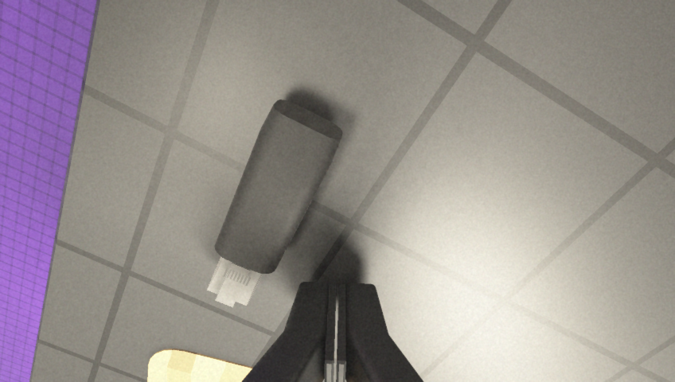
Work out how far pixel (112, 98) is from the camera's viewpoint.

Approx. 81mm.

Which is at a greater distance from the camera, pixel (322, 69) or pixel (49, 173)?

Pixel (49, 173).

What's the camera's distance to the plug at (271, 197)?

Approx. 77mm.

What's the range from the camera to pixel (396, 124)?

Approx. 79mm.

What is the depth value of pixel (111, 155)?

Approx. 88mm.

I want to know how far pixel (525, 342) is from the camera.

Approx. 107mm.

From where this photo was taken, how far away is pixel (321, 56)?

Approx. 73mm.

